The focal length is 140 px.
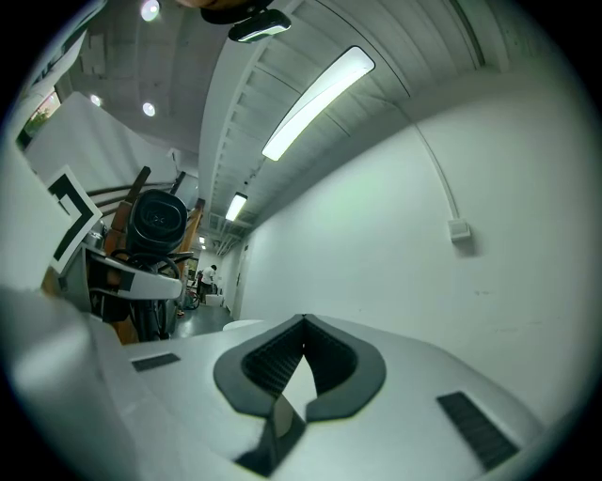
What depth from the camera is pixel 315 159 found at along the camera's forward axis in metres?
1.69

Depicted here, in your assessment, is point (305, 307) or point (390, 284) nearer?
point (390, 284)

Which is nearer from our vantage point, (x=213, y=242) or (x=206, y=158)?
(x=206, y=158)

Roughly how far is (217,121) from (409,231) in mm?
1855

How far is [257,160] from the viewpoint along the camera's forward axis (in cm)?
178.6

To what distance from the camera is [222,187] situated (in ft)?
7.94

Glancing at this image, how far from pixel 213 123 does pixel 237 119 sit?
28.9cm

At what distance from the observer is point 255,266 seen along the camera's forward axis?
238.8 centimetres

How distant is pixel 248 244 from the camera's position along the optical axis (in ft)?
10.36

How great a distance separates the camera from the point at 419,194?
2.057 ft

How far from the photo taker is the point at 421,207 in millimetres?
608

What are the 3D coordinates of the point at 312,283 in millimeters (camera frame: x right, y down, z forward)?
(75, 334, 1123)

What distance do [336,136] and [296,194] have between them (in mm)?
869

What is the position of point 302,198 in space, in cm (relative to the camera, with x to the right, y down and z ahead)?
(-1.2, -52.7, 169.5)

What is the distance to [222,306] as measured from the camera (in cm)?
414.8

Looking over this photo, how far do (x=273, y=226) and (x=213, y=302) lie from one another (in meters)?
3.79

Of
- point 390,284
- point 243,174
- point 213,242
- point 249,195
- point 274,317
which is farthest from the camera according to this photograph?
point 213,242
